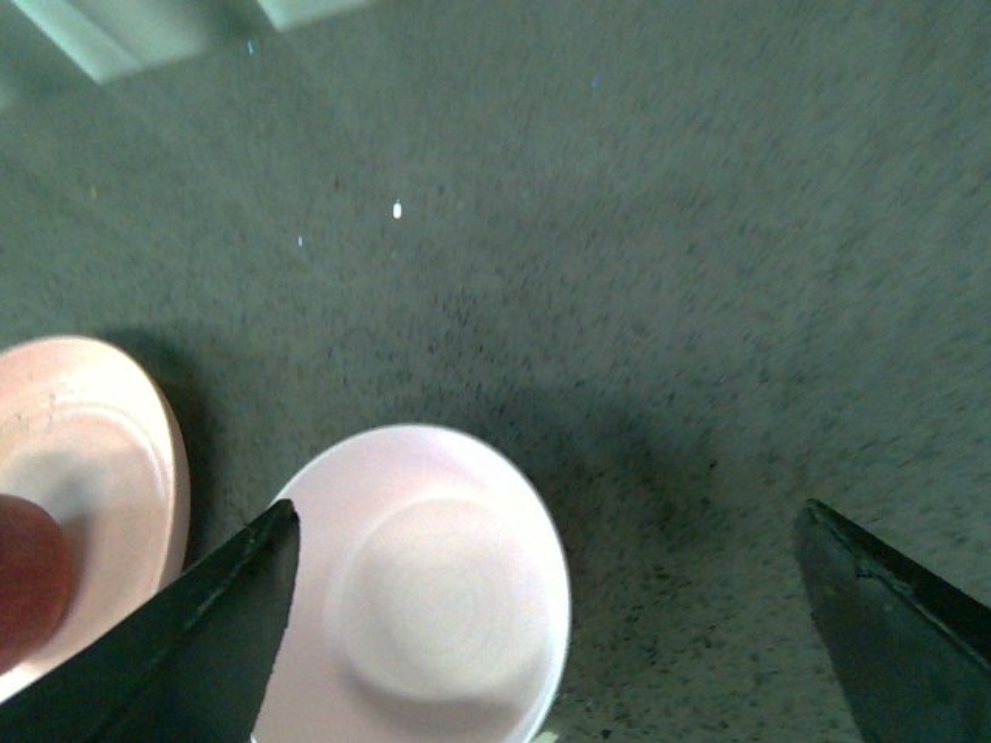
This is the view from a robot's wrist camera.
How far does the hand need to go straight ahead to be even with the plate at (90, 441)?
Around 18.2 centimeters to go.

Give the distance from the end effector fingertips to the apple at (36, 558).
Roughly 27.7 centimeters.

What's the horizontal offset of the plate at (90, 441) from the tool tip in this view?
Just about 21.9 centimeters to the left.

